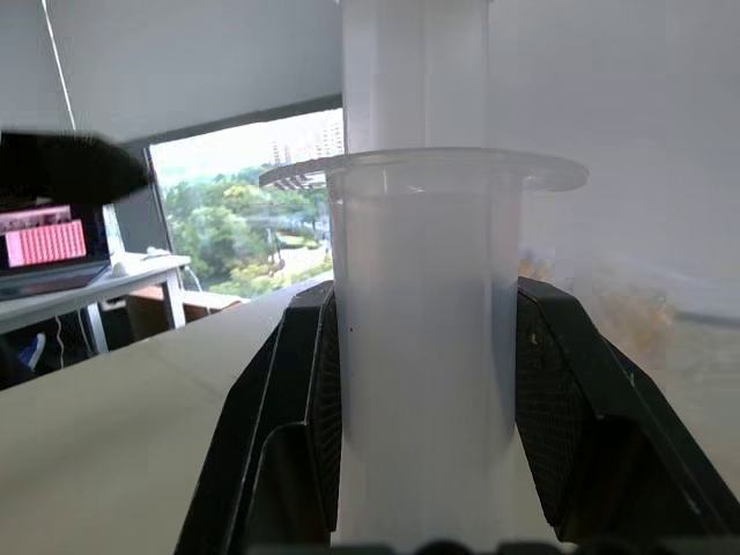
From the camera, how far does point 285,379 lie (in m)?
0.064

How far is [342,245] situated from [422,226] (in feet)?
0.049

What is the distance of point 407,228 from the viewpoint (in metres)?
0.077

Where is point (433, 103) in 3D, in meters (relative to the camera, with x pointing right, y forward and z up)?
(0.012, 0.080, 0.031)

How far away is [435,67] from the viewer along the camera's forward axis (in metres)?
0.079

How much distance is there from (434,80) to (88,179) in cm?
14.6

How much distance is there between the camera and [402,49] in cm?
7.9

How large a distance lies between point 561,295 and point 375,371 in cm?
3.5

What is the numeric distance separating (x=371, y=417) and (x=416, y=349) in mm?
17

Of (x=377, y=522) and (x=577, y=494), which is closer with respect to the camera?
(x=577, y=494)

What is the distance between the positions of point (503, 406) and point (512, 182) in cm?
3.9

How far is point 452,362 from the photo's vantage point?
79mm

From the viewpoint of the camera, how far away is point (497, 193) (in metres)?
0.076

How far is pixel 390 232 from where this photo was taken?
0.256 feet

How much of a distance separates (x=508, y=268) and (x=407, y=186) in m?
0.023

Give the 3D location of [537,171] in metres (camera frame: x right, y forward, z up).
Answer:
(0.029, 0.075, 0.017)

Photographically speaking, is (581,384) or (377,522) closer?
(581,384)

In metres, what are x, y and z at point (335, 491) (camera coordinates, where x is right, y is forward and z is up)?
(-0.004, 0.073, -0.035)

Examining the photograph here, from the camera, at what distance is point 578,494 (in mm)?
63

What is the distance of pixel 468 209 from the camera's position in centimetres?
7.6
